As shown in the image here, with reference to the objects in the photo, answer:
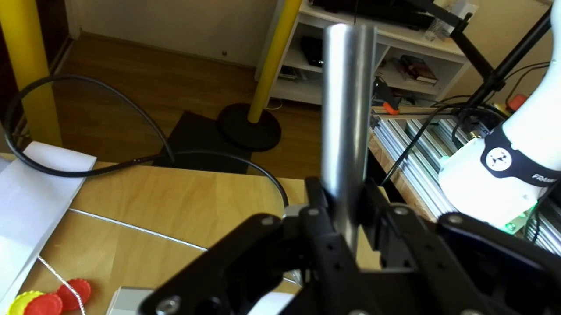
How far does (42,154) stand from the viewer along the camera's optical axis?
0.410m

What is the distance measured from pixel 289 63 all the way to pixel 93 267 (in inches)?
54.46

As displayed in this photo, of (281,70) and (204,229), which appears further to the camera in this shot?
(281,70)

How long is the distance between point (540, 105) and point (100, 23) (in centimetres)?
196.6

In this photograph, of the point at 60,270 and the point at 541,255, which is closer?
the point at 541,255

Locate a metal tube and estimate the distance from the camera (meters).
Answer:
[349, 104], 0.133 meters

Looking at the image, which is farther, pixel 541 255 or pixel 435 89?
pixel 435 89

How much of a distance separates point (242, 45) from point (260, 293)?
192.2cm

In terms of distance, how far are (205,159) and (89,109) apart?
1.867ft

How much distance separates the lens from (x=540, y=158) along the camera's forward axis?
1.547ft

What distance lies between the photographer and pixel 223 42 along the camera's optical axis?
1.859 meters

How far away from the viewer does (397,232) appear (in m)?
0.111

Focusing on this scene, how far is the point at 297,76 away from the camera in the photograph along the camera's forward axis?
1785 millimetres

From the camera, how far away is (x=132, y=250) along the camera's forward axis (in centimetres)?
38.5

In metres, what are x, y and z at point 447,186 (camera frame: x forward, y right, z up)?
(0.583, 0.298, -0.049)

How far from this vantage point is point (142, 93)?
161.3 cm

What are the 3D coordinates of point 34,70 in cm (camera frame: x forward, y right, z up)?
(69.4, -53.6, 19.4)

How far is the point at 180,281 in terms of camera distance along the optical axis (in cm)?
9.0
